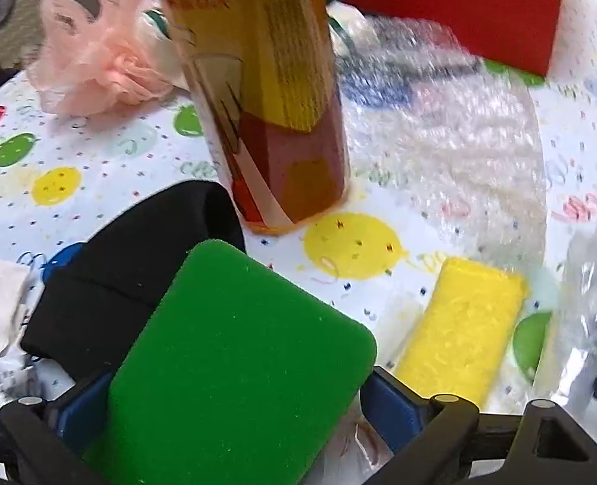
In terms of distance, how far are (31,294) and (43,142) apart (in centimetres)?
16.5

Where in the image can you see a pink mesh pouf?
(100, 56)

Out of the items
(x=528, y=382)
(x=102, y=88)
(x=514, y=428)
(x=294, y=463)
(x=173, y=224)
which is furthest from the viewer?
(x=102, y=88)

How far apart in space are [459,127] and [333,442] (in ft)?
0.68

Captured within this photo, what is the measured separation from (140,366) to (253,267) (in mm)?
46

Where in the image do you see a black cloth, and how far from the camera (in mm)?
[136, 253], 208 mm

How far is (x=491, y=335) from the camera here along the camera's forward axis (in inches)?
6.61

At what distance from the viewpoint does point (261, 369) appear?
12.4 cm

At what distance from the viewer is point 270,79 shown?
166 millimetres

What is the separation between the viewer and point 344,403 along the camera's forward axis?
12.1cm

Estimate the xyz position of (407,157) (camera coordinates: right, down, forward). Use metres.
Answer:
(0.066, -0.051, 0.260)

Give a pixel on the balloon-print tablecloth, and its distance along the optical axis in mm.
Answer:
(100,158), 300 mm

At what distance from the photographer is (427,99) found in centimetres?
29.4

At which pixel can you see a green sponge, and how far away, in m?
(237,384), 0.123 m

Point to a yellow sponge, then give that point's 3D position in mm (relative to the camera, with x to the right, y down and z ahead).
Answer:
(460, 330), at (67, 35, 172)

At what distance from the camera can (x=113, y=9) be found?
0.950 feet

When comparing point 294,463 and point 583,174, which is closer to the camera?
point 294,463

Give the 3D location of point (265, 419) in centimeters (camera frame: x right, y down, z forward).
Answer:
(-0.9, 5.0, 11.9)

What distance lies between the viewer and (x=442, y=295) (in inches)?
7.39

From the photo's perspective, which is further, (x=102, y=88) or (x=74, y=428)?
(x=102, y=88)

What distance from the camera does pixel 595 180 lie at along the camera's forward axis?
0.773 ft

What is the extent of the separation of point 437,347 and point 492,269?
4.7 centimetres

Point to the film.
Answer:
(591, 289)
